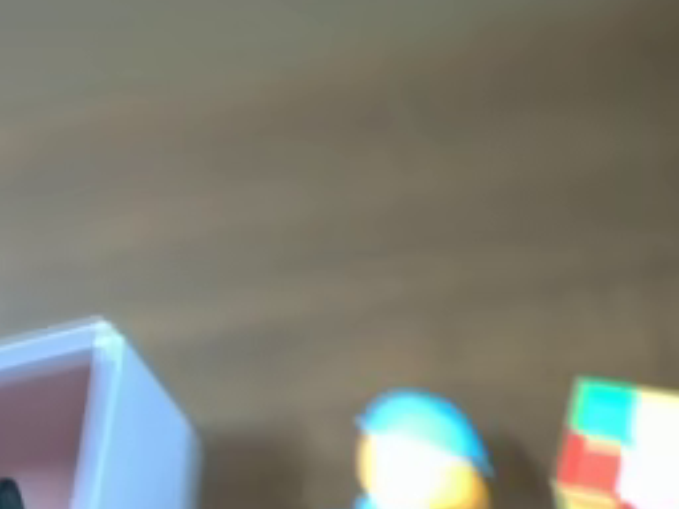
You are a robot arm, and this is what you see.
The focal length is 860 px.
(1) the depth at point (x=242, y=123)? Use a full sentence.
Solution: Looking through the camera, point (x=242, y=123) is about 643 millimetres away.
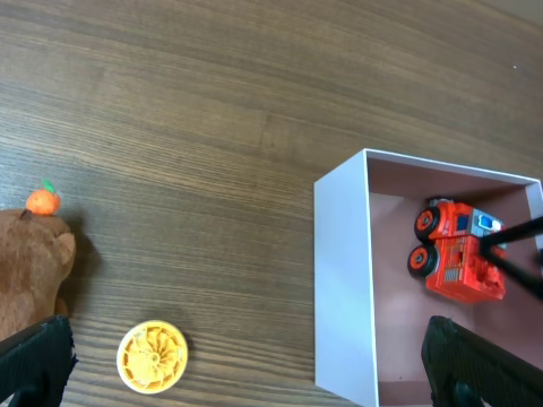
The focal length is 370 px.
(2) the depth at point (x=196, y=147)? Use a full sentence.
Solution: Looking through the camera, point (x=196, y=147) is about 347 millimetres away.
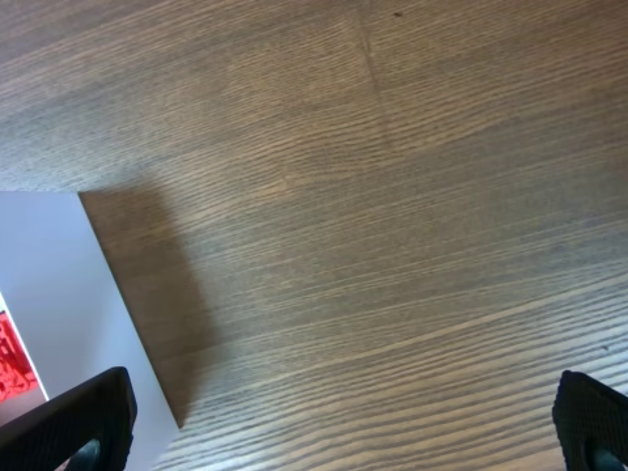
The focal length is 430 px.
(3) the depth at point (x=360, y=149)? Use a full sentence.
Solution: Looking through the camera, point (x=360, y=149) is about 285 millimetres away.
